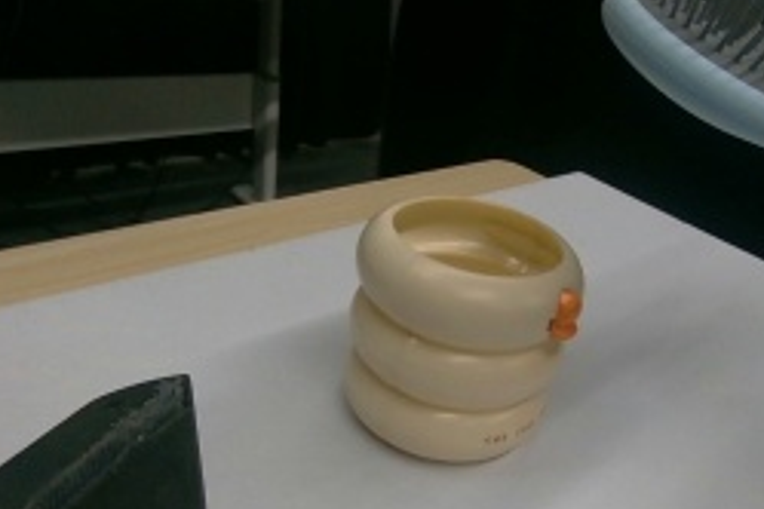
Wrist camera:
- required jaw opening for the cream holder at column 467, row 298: 10 cm
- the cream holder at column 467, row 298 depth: 26 cm
